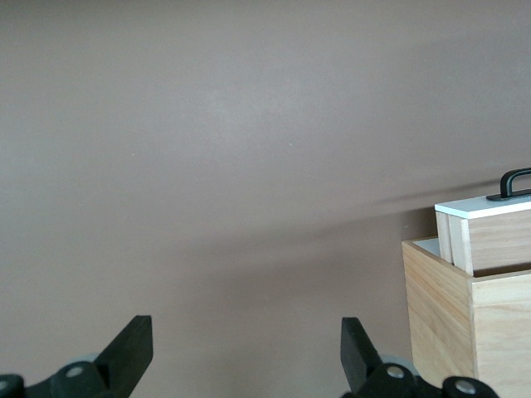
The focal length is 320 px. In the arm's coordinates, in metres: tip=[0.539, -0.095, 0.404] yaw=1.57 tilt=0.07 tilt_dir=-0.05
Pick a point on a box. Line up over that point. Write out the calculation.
Box: at (469, 321)
Where the gripper would land: (263, 201)
Offset right in the image ≈ 0.255 m
Offset up in the image ≈ -0.123 m
Image right, in the arm's axes = (cos(yaw), sin(yaw)) = (cos(1.57), sin(1.57)) = (0.001, 1.000)
Image up, in the arm's axes = (-sin(yaw), cos(yaw)) = (-1.000, 0.001)
Move = offset right × image right + offset up × image up = 0.255 × (0.001, 1.000) + (-0.123) × (-1.000, 0.001) = (0.123, 0.255) m
New position = tip + move = (0.539, -0.095) + (0.123, 0.255) = (0.662, 0.160) m
Length of the move = √(0.123² + 0.255²) = 0.283 m
Already lined up (within 0.02 m)? 0.283 ≥ 0.02, so no
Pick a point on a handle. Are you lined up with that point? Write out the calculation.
Handle: at (506, 194)
Where the gripper would land: (263, 201)
Offset right in the image ≈ 0.330 m
Offset up in the image ≈ 0.026 m
Image right, in the arm's axes = (cos(yaw), sin(yaw)) = (cos(1.57), sin(1.57)) = (0.001, 1.000)
Image up, in the arm's axes = (-sin(yaw), cos(yaw)) = (-1.000, 0.001)
Move = offset right × image right + offset up × image up = 0.330 × (0.001, 1.000) + 0.026 × (-1.000, 0.001) = (-0.026, 0.330) m
New position = tip + move = (0.539, -0.095) + (-0.026, 0.330) = (0.513, 0.235) m
Length of the move = √((-0.026)² + 0.330²) = 0.331 m
Lined up (within 0.02 m)? 0.331 ≥ 0.02, so no
